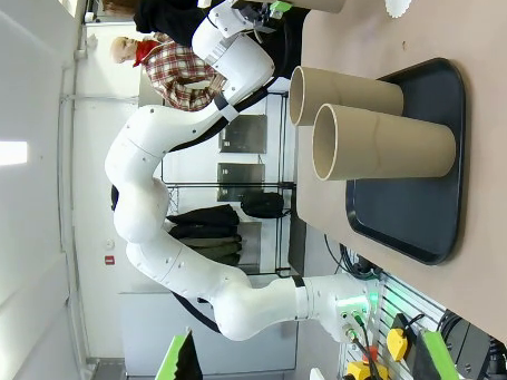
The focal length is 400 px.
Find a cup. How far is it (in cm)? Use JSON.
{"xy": [357, 144], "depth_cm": 40.7}
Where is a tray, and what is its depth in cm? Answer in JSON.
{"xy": [409, 214], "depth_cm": 56.4}
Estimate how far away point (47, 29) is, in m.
2.95
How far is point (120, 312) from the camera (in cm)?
394.4
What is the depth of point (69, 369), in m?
3.74
